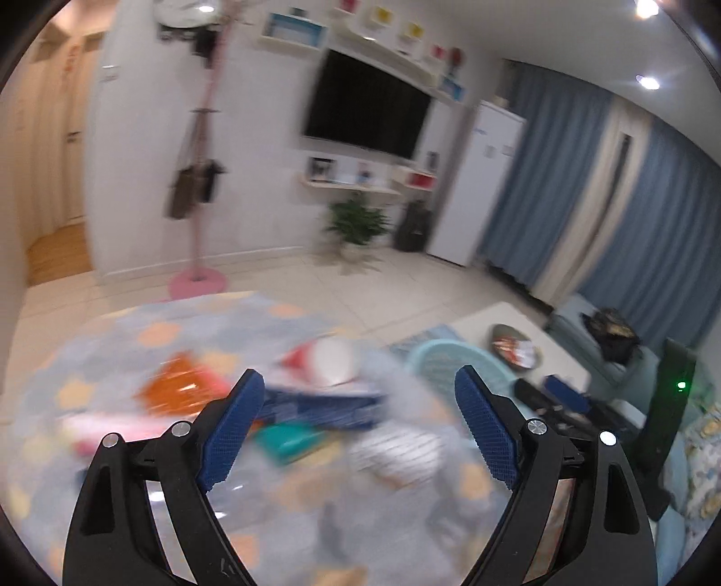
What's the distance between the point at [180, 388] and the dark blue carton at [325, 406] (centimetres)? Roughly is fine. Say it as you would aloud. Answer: fourteen centimetres
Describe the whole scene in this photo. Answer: The photo shows a living room with a wall-mounted black screen, small shelves, a green potted plant and long blue curtains. In the foreground, several blurry colourful items and a light blue round basin sit on a patterned surface. Black gripper fingers with blue pads reach in from the bottom of the view.
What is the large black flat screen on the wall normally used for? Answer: Watching television
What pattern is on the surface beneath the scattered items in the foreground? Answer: It has orange and yellow patches scattered over a pale grey-blue background.
